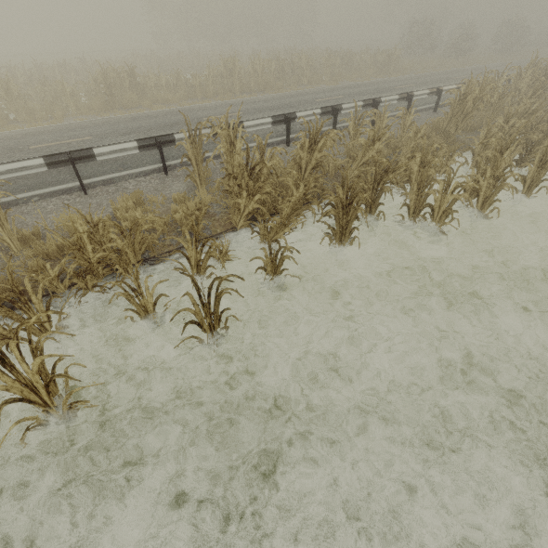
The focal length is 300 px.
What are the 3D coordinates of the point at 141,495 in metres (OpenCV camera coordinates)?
(-1.41, 2.34, 3.16)

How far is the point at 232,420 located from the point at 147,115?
1319cm

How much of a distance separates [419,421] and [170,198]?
6340 millimetres

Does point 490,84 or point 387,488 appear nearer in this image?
point 387,488

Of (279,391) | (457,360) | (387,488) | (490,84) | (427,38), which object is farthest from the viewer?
(427,38)

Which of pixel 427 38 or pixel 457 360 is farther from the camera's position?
pixel 427 38

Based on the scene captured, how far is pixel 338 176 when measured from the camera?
7863mm

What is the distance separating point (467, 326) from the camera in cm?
489

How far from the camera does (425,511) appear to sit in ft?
10.1

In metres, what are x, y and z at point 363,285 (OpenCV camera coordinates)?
(1.69, 0.21, 5.66)

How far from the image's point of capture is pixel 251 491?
126 inches

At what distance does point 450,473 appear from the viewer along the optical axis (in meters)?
3.32

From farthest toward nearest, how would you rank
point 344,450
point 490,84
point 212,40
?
point 212,40
point 490,84
point 344,450

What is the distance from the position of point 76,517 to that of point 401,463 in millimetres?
3468

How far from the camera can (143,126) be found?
10.8 metres

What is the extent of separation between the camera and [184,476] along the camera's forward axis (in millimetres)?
3300

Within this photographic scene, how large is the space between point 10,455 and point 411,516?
4.48 meters

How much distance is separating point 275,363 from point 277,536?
1907 millimetres

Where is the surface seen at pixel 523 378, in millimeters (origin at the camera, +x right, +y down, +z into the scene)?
(3433, 1437, 4187)

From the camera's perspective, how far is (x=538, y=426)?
370cm

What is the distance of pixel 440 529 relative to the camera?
2959 millimetres

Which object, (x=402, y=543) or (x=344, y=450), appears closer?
(x=402, y=543)
